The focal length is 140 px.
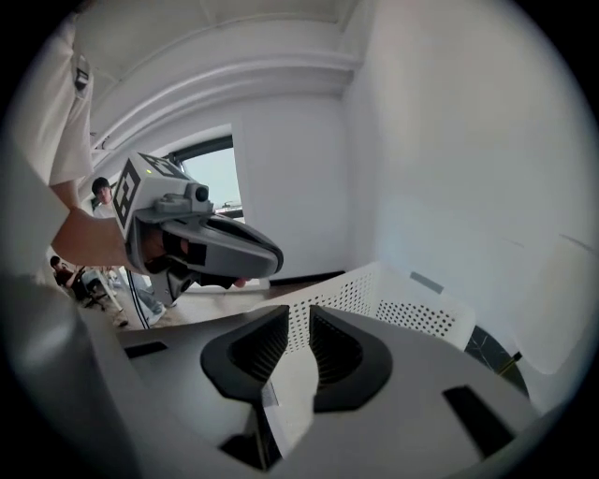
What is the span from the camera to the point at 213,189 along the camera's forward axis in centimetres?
152.7

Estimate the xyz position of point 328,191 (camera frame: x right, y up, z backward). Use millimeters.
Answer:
(275, 460, -1338)

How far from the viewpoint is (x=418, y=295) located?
0.246 meters

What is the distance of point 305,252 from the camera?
5.105ft

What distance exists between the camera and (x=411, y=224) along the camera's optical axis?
589mm

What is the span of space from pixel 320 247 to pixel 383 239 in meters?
0.770

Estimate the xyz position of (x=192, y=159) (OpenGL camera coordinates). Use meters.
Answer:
(-1.329, 0.970, -1.363)

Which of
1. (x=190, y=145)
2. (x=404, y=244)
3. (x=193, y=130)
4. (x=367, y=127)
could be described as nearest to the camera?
(x=404, y=244)

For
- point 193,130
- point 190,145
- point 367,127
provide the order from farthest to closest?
point 190,145, point 193,130, point 367,127

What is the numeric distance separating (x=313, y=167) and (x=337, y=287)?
122.4cm

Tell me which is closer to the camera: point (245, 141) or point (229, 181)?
point (245, 141)

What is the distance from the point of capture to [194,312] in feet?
3.841

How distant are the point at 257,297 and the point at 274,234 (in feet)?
2.299

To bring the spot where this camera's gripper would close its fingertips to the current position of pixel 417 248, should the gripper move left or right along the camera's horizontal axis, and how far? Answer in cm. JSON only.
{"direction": "right", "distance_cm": 56.4}

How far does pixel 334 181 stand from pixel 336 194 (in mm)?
130

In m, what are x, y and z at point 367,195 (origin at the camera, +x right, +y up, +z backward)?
(0.515, 0.322, -1.000)

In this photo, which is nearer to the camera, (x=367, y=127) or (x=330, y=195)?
(x=367, y=127)

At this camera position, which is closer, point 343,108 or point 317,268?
point 343,108

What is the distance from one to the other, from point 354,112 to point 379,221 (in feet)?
3.046

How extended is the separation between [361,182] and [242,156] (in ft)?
3.578

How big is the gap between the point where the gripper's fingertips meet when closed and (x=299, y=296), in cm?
17.4

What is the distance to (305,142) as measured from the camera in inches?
45.78

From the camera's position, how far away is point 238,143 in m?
1.121

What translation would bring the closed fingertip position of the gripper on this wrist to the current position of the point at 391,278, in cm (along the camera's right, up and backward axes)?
(24.0, -5.0, -20.9)

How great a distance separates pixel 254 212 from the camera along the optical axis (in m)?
1.368

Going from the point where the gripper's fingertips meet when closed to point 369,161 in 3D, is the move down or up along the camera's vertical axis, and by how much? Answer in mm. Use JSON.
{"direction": "up", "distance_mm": 605}

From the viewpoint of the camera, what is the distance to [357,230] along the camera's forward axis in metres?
1.235
